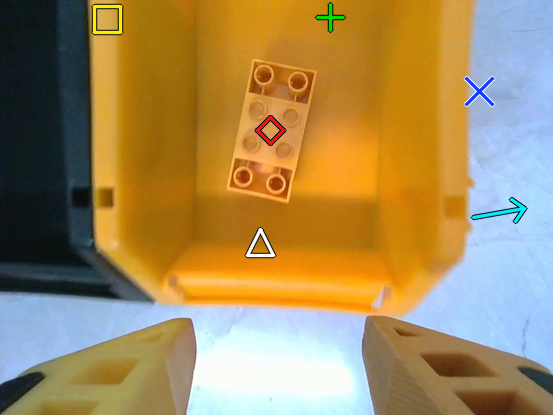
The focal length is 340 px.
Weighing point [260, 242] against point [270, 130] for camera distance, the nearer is point [270, 130].
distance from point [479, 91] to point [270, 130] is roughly 0.11 meters
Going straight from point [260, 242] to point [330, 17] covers 0.12 meters.
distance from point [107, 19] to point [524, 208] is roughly 0.21 meters
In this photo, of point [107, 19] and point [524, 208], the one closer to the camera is point [107, 19].
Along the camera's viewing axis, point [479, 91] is 0.17 meters out.
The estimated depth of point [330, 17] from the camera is 0.17 meters.
